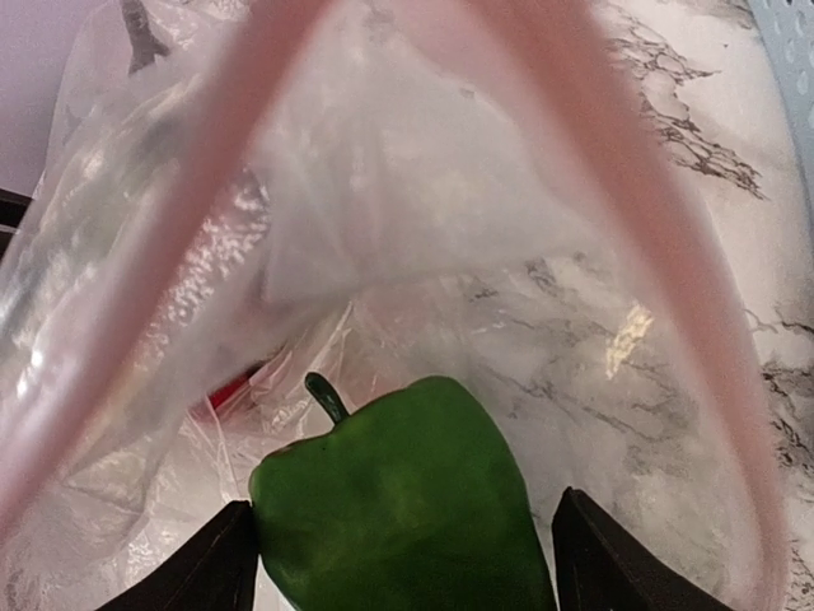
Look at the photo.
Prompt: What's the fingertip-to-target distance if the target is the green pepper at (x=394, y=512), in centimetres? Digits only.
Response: 0.7

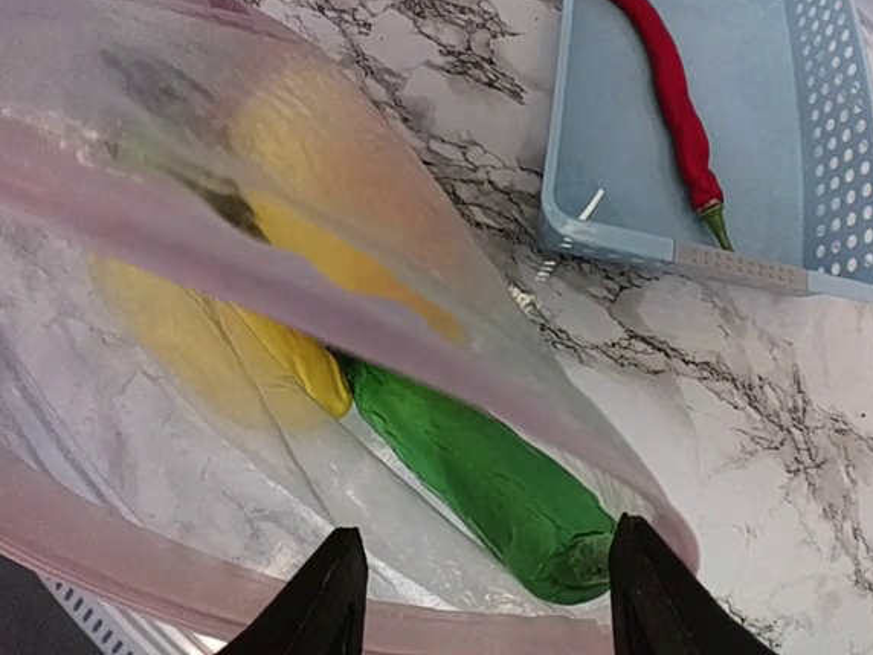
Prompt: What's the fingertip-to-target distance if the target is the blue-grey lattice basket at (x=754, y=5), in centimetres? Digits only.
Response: 44.8

